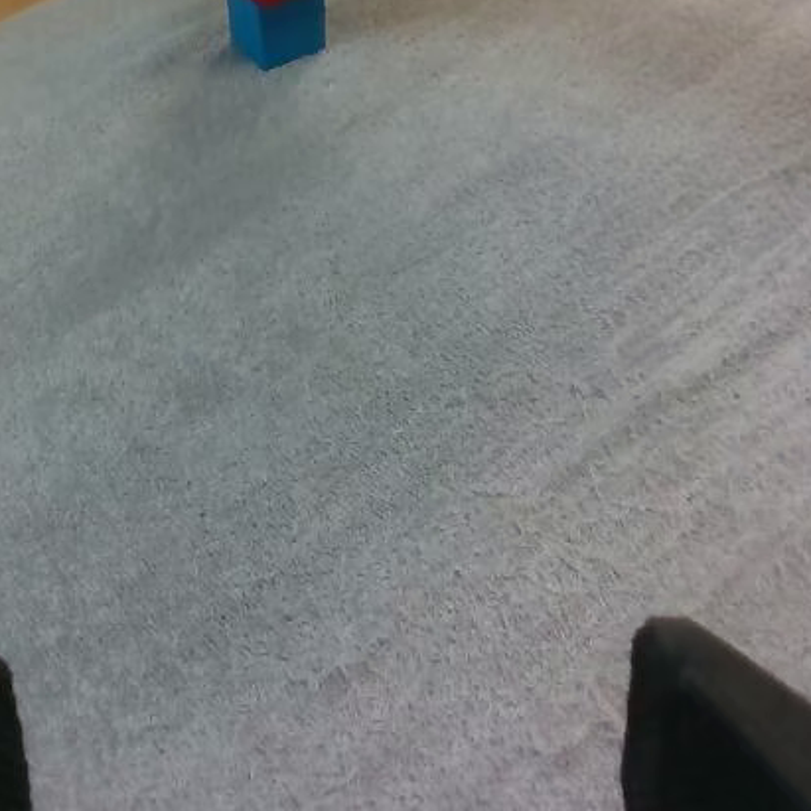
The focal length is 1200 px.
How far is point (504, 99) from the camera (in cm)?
62.2
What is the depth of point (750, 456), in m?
0.45
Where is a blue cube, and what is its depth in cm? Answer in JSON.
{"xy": [281, 32], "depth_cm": 64.5}
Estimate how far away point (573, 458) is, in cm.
46.1
